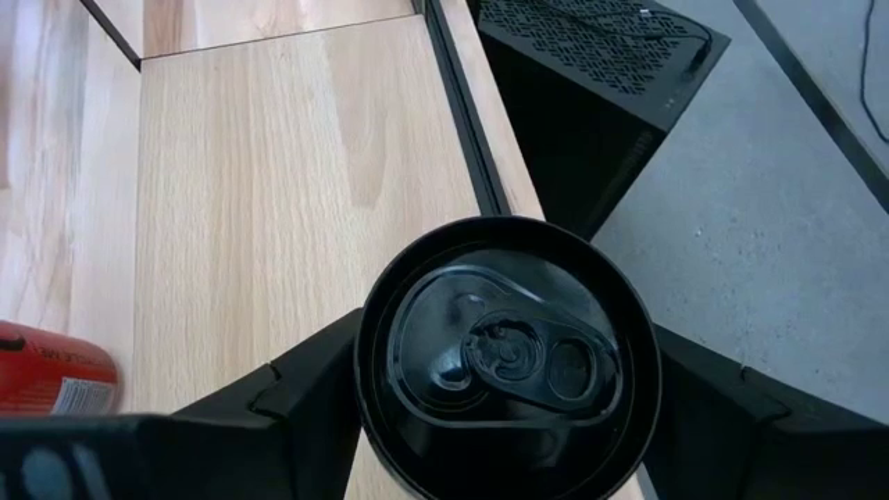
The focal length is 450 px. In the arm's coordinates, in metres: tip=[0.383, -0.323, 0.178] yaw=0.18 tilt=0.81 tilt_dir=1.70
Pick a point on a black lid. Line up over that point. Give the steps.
Black lid: at (507, 368)
Spot straight below the gripper: (493, 328)
Gap right in the image ≈ -0.003 m
Gap up in the image ≈ -0.017 m
Image right, in the arm's axes = (cos(yaw), sin(yaw)) = (cos(0.18), sin(0.18)) = (0.984, 0.179)
Image up, in the arm's axes = (-sin(yaw), cos(yaw)) = (-0.179, 0.984)
Move = gap right · image right + gap up · image up = -0.003 · (0.984, 0.179) + (-0.017) · (-0.179, 0.984) = (0.000, -0.017) m
New position = tip + move = (0.383, -0.323) + (0.000, -0.017) = (0.383, -0.340) m
Distance to move = √(0.000² + (-0.017)²) = 0.017 m
Lined up before moving (within 0.02 m)? 0.017 < 0.02, so yes
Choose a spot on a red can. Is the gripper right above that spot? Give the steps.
Red can: at (57, 370)
Spot straight below the gripper: (493, 328)
Gap right in the image ≈ -0.196 m
Gap up in the image ≈ 0.011 m (as if seen from straight overhead; perspective puts the point's pixel below the landing spot)
Image right, in the arm's axes = (cos(yaw), sin(yaw)) = (cos(0.18), sin(0.18)) = (0.984, 0.179)
Image up, in the arm's axes = (-sin(yaw), cos(yaw)) = (-0.179, 0.984)
Move = gap right · image right + gap up · image up = -0.196 · (0.984, 0.179) + 0.011 · (-0.179, 0.984) = (-0.195, -0.024) m
New position = tip + move = (0.383, -0.323) + (-0.195, -0.024) = (0.188, -0.347) m
Distance to move = √((-0.195)² + (-0.024)²) = 0.196 m
Lined up (within 0.02 m)? 0.196 ≥ 0.02, so no
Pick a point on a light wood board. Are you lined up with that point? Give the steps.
Light wood board: at (70, 78)
Spot straight below the gripper: (493, 328)
Gap right in the image ≈ -0.304 m
Gap up in the image ≈ 0.246 m
Image right, in the arm's axes = (cos(yaw), sin(yaw)) = (cos(0.18), sin(0.18)) = (0.984, 0.179)
Image up, in the arm's axes = (-sin(yaw), cos(yaw)) = (-0.179, 0.984)
Move = gap right · image right + gap up · image up = -0.304 · (0.984, 0.179) + 0.246 · (-0.179, 0.984) = (-0.343, 0.188) m
New position = tip + move = (0.383, -0.323) + (-0.343, 0.188) = (0.040, -0.135) m
Distance to move = √((-0.343)² + 0.188²) = 0.391 m
Lined up (within 0.02 m)? 0.391 ≥ 0.02, so no
